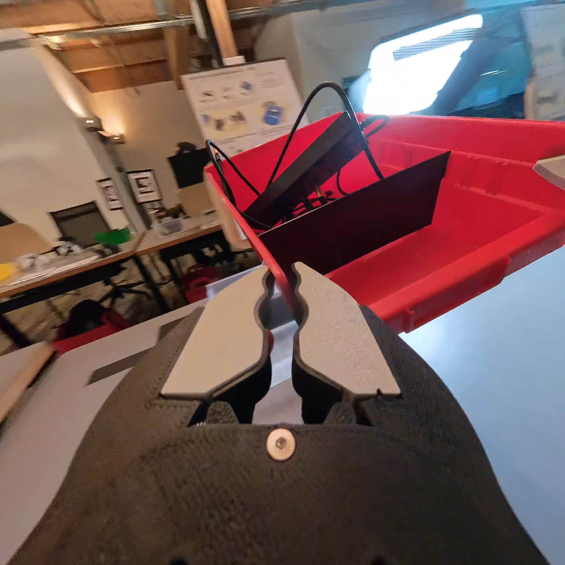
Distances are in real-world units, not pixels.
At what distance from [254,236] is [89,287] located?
4328 mm

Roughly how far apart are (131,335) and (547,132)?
0.816 meters

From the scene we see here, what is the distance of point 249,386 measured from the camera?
0.228 feet

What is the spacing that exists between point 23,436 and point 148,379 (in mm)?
628

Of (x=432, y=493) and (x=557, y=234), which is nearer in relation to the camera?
(x=432, y=493)

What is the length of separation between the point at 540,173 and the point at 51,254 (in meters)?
2.925

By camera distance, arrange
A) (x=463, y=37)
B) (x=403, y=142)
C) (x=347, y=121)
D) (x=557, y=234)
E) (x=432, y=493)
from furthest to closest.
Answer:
(x=463, y=37) > (x=403, y=142) > (x=347, y=121) > (x=557, y=234) > (x=432, y=493)

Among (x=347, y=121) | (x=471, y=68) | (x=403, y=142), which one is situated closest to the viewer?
(x=347, y=121)

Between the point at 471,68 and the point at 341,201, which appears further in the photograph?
the point at 471,68

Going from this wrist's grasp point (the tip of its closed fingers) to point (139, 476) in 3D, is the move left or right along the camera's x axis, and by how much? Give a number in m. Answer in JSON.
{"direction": "left", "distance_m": 0.027}

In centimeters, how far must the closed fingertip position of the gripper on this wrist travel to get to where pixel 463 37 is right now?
72.5

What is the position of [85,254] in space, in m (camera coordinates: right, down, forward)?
(-1.510, -0.213, 1.817)

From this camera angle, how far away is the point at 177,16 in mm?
3159

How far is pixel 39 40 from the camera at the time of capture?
9.763 feet

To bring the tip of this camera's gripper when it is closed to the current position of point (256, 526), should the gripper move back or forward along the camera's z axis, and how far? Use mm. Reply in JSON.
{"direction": "back", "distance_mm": 105}

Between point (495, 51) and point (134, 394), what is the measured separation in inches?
34.12

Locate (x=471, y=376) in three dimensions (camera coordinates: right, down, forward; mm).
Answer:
(273, 136, 343)

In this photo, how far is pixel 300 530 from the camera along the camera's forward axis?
39mm

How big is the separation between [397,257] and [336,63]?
227.49 inches

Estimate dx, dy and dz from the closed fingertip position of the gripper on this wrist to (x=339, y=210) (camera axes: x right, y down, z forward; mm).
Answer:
(49, -52, 58)

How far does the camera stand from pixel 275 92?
0.640m

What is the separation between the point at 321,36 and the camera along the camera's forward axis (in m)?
4.097

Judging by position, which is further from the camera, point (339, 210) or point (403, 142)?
point (403, 142)

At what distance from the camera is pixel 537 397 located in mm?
301

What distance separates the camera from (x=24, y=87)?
122.52 inches

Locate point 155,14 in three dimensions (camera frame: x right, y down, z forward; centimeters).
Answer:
(-181.9, -382.6, 338.8)

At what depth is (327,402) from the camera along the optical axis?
6.9cm
